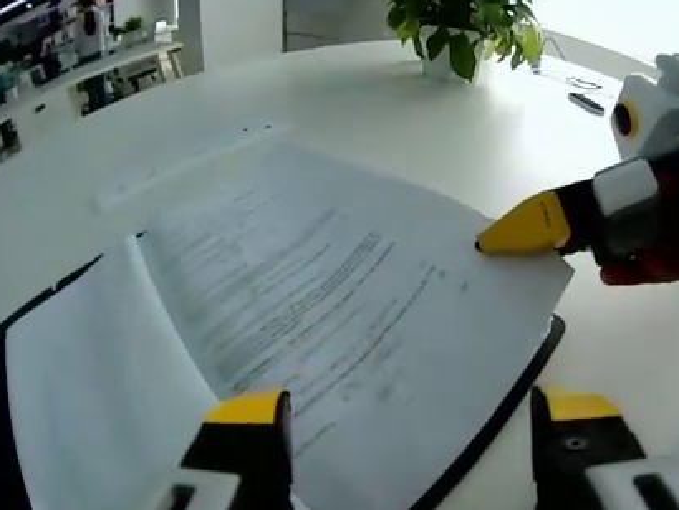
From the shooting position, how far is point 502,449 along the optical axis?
15.1 cm

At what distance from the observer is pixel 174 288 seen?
238 mm

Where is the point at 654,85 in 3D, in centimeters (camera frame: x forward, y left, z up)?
(12.6, -18.5, 10.3)

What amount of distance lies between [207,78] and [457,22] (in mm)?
629

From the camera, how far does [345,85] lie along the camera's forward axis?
0.653 m

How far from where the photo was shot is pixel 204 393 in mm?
180

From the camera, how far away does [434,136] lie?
44.4 centimetres

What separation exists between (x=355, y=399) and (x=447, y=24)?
0.695 meters

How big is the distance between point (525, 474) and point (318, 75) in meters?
0.799

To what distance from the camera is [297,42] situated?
3089 mm

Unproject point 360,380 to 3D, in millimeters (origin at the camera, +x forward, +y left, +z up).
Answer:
(182, -9, -68)

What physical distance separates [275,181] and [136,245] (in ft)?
0.503

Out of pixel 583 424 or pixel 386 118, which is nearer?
pixel 583 424

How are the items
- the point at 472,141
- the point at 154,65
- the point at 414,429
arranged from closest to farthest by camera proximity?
the point at 414,429 < the point at 472,141 < the point at 154,65

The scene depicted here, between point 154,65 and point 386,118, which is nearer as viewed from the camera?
point 386,118

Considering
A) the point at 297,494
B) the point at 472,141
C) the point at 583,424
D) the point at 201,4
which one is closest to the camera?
the point at 583,424

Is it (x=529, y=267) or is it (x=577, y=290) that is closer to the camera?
(x=529, y=267)

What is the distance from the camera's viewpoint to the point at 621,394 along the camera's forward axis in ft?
0.514

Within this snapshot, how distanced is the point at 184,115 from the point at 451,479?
661mm

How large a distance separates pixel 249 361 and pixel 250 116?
443 millimetres

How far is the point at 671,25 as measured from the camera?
960mm

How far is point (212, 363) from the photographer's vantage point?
19.4cm

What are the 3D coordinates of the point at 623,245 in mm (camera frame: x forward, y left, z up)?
(132, -140, 3)
